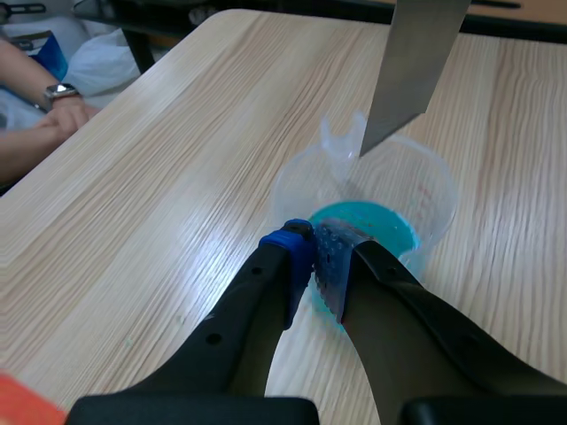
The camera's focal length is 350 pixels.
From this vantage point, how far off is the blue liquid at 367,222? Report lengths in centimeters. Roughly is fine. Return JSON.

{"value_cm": 23}

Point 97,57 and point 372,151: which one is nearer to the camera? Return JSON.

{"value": "point 372,151"}

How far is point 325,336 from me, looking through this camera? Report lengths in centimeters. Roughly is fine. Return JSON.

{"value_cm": 22}

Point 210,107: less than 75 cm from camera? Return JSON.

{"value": true}

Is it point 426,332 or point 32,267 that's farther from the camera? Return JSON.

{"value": "point 32,267"}

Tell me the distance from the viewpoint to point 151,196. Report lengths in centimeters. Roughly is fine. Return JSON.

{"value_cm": 31}

